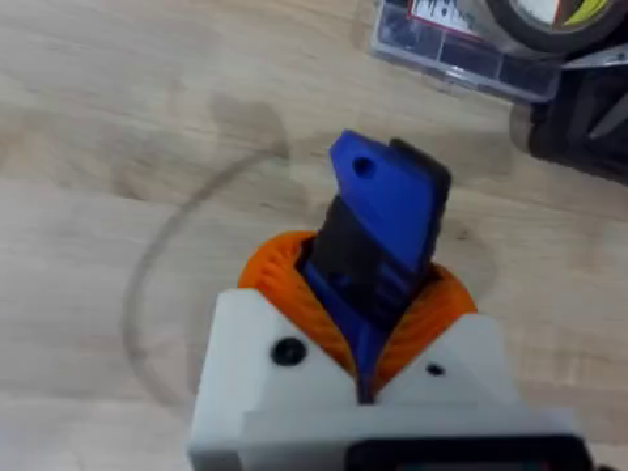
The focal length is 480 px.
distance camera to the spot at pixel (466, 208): 0.348 m.
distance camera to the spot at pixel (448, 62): 0.302 m.
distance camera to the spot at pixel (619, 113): 0.281 m.
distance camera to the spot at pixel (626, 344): 0.375 m.
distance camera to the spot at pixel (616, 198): 0.362 m.
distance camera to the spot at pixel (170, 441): 0.340 m.
